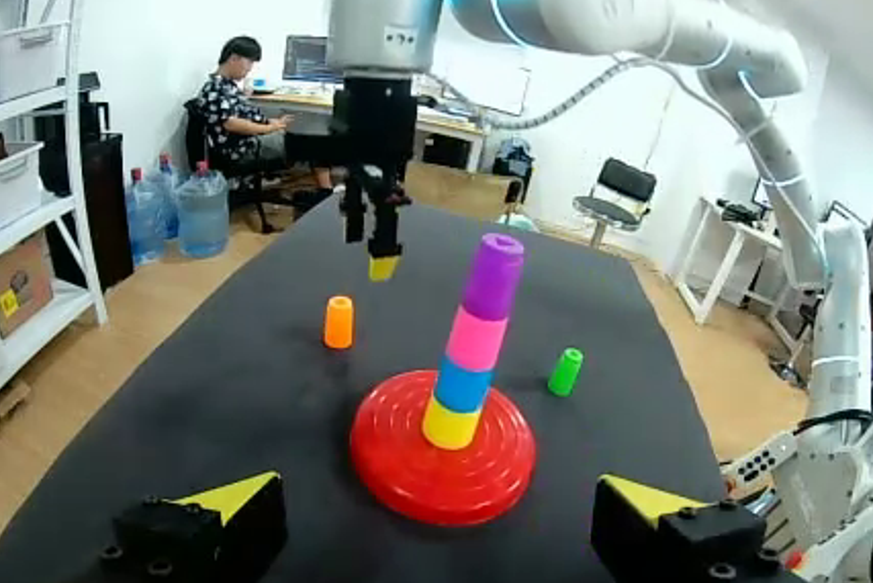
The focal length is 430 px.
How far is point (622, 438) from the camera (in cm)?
44.8
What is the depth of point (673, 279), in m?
2.641
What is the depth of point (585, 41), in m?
0.267
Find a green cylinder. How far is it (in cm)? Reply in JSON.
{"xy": [565, 369], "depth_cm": 47.3}
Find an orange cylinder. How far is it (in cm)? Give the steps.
Position in the image: (340, 322)
Edges: (336, 349), (341, 296)
Apparent size = √((341 - 336)² + (349 - 296)²) = 53 px
Real size ≈ 6.2 cm
Distance from the camera = focal length × real size / apparent size = 430 × 6.2 / 53 = 50.3 cm
